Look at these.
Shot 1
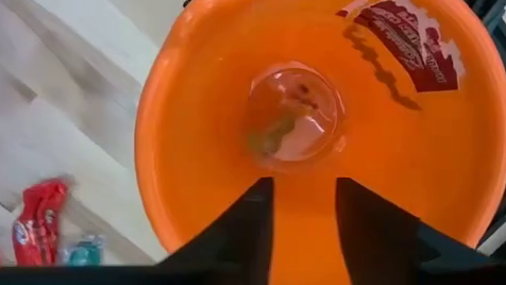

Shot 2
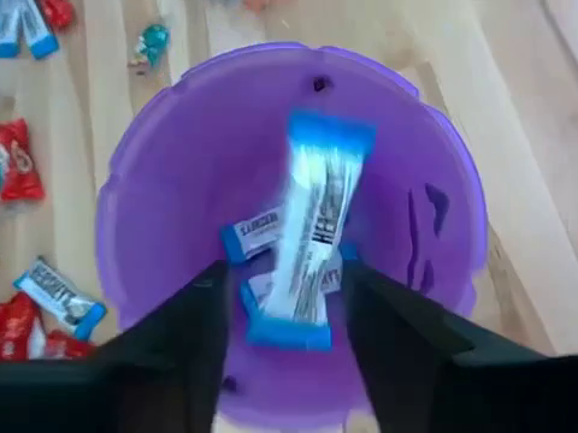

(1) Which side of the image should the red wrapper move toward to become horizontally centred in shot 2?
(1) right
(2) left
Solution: (1)
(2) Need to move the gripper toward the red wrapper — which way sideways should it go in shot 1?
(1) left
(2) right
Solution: (1)
